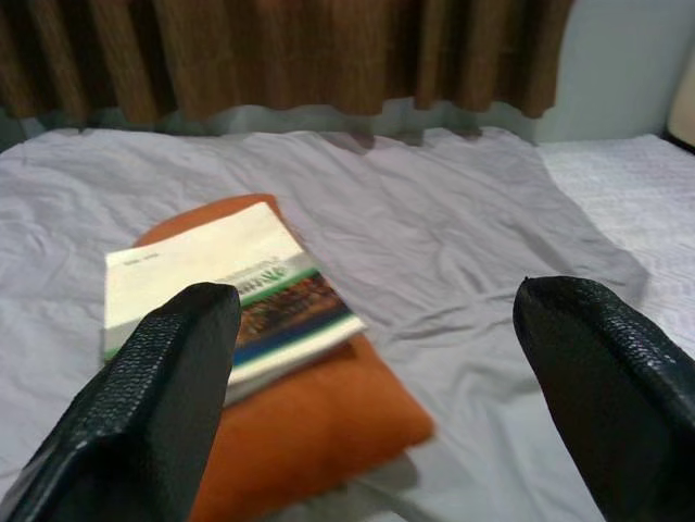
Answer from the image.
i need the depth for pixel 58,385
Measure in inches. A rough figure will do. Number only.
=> 19
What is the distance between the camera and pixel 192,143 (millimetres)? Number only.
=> 1017
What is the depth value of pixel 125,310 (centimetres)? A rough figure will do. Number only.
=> 41
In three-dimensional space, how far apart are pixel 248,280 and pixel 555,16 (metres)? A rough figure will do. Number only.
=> 0.89
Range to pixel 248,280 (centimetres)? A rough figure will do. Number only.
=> 43
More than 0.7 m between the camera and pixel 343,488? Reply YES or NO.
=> NO
